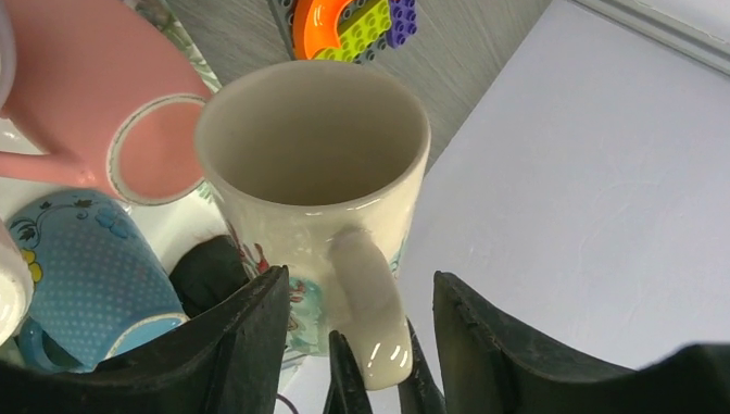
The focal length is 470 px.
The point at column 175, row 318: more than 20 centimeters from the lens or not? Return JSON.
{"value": true}
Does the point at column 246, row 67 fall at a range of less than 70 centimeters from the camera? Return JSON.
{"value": true}
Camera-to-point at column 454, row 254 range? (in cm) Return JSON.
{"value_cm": 76.7}
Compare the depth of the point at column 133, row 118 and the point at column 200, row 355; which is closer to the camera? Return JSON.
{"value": "point at column 200, row 355"}
